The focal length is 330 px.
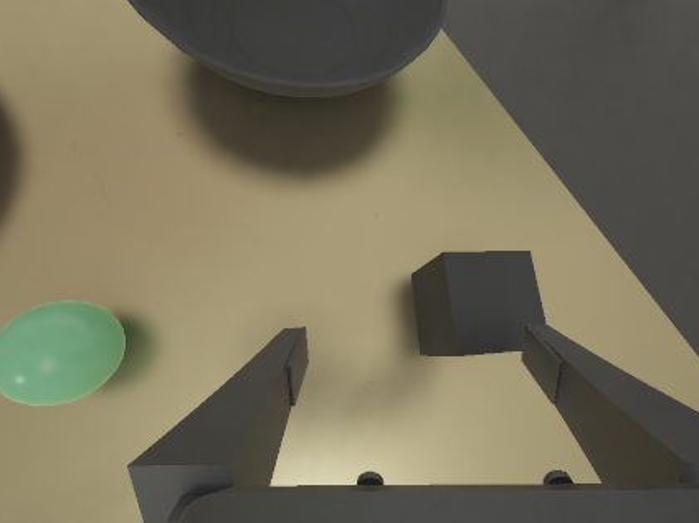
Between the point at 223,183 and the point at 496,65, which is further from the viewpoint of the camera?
the point at 496,65

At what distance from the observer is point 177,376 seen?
16.3 centimetres

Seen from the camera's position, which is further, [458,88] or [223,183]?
[458,88]

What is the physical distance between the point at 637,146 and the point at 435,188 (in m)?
1.392

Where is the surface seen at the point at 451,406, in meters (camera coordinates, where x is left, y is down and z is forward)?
(-0.055, 0.077, 0.177)

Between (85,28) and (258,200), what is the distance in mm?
148

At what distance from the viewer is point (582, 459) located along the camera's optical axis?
7.06 inches

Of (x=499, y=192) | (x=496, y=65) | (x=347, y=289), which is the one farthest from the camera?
(x=496, y=65)

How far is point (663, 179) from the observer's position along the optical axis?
1.098 metres

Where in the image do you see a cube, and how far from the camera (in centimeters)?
(475,302), 14.5 centimeters

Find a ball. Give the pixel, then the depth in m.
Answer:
(55,353), 0.125 m

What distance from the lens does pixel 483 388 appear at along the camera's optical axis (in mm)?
182

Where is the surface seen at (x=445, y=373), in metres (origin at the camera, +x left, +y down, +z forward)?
(-0.053, 0.061, 0.181)

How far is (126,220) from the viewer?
178 millimetres

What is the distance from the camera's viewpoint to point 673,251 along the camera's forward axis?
1019 mm

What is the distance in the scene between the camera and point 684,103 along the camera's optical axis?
4.022 feet

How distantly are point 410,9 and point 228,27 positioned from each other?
11.9 cm

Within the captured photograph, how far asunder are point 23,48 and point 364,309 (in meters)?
0.239

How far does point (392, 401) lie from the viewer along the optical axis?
173 millimetres

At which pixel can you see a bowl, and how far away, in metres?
(286, 2), 0.227 metres
